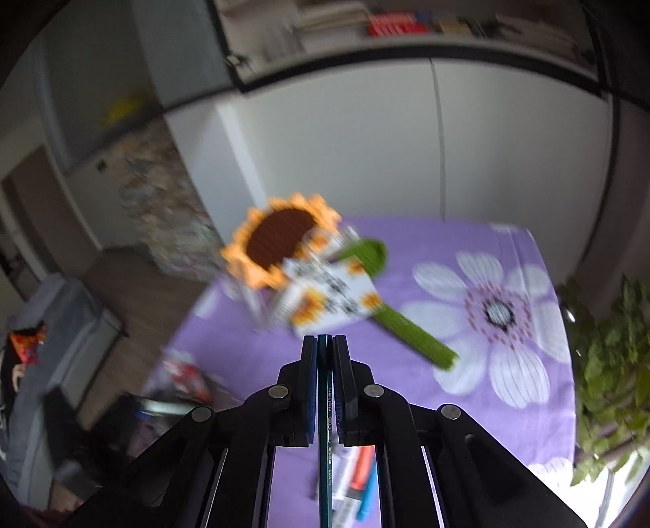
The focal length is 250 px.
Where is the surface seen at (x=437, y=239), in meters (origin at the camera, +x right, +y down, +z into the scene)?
(0.193, -0.064, 0.388)

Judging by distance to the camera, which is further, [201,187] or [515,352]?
[201,187]

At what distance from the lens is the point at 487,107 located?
0.37 meters

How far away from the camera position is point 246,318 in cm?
36.4

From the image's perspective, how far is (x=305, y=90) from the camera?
485 mm

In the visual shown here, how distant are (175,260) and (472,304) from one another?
1519 millimetres

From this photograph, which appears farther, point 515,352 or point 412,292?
point 412,292

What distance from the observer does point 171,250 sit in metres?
1.27

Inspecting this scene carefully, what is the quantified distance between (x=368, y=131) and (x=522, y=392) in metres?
0.59

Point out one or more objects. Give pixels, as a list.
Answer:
- dark green pencil (325, 438)

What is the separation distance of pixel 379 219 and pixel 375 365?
299 mm

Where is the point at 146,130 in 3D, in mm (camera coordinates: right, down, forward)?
(-739, -612, 713)

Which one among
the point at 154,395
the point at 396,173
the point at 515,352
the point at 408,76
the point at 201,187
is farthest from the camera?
the point at 201,187

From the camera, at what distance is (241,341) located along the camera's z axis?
33.2 centimetres

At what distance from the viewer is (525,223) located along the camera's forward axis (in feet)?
1.72

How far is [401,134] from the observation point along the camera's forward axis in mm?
503

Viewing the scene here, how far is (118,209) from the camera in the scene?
173.7cm

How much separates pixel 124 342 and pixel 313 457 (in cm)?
151.6
